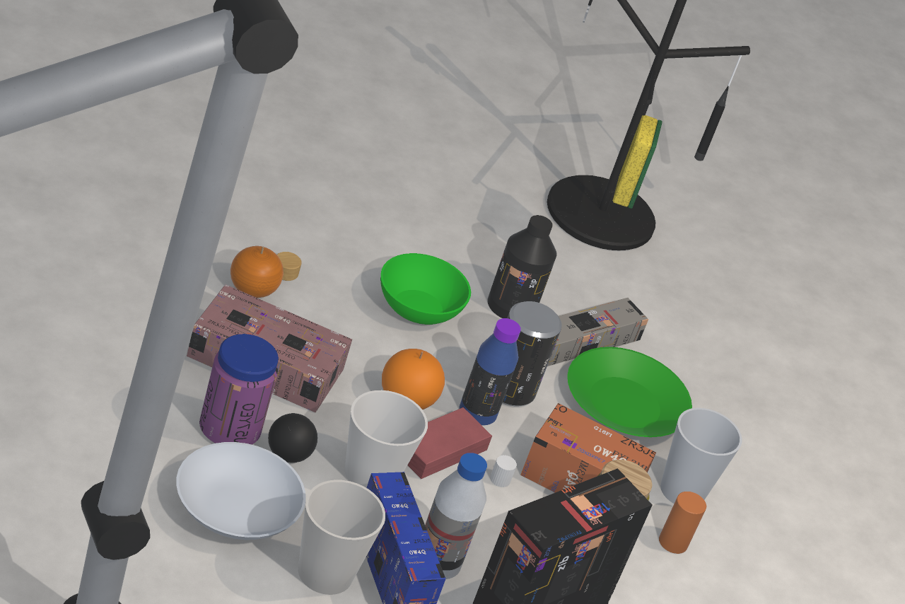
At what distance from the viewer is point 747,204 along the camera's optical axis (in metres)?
3.016

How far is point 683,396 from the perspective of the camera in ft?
8.549

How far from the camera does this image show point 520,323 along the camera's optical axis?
8.100 ft

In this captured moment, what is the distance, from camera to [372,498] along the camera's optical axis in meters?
2.212

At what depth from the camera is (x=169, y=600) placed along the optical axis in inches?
85.09

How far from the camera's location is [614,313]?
2671 millimetres

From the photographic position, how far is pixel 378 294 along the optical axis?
103.90 inches

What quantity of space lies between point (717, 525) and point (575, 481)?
7.48 inches

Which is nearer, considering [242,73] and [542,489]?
[242,73]

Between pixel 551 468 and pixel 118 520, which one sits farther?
pixel 551 468

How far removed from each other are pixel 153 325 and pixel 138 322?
0.668 m

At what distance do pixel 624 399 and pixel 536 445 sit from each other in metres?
0.225

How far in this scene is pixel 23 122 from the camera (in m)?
1.593

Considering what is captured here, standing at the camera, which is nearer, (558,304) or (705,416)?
(705,416)

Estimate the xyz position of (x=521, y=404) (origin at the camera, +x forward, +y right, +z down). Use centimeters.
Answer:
(253.5, 8.5, 12.6)

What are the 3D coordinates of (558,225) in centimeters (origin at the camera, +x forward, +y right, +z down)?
(285.1, 14.8, -10.6)

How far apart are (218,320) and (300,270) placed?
0.221m
